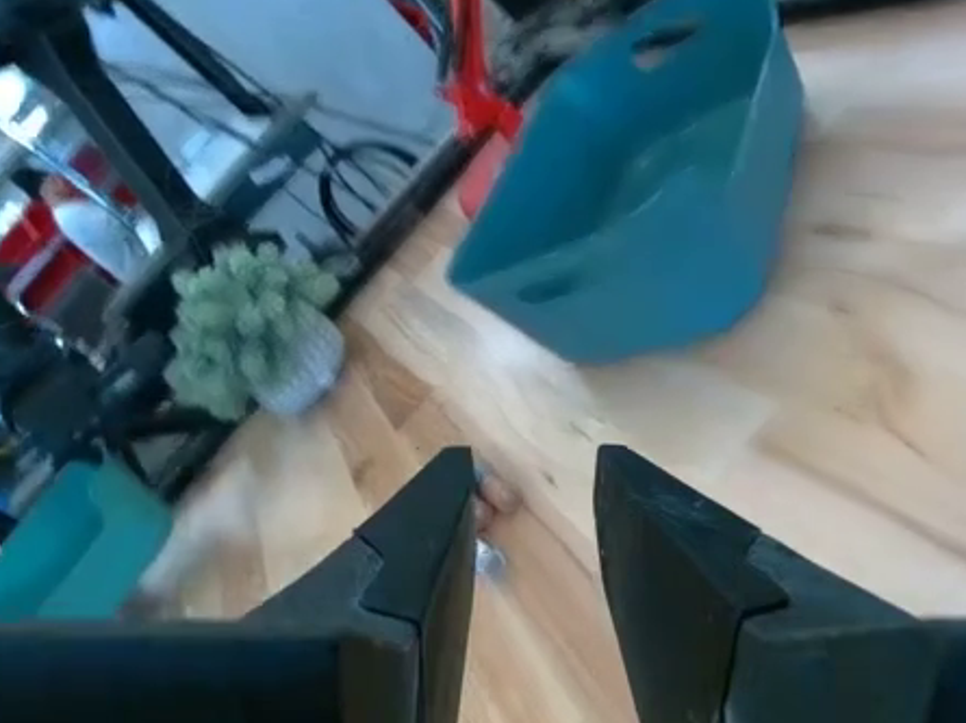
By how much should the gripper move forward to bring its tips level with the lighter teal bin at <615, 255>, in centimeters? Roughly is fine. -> 18 centimeters
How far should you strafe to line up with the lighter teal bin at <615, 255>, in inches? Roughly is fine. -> right by 2 inches
